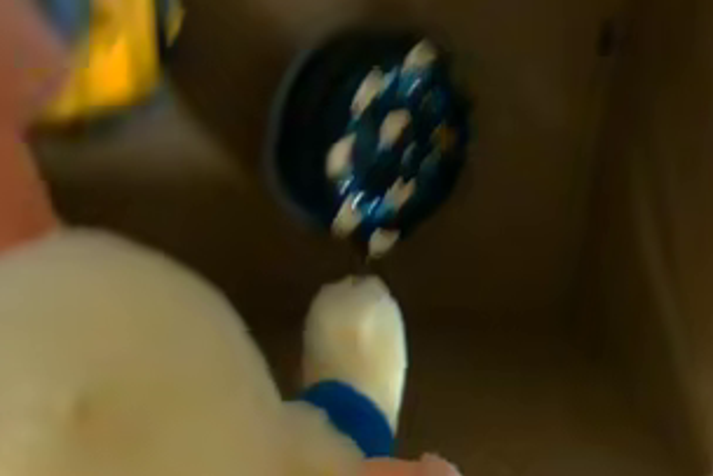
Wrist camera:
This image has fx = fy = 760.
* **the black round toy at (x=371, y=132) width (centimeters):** 4.8
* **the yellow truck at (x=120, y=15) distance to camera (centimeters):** 14.8
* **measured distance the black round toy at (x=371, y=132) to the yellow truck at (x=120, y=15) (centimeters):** 5.9
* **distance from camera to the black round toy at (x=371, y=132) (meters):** 0.178
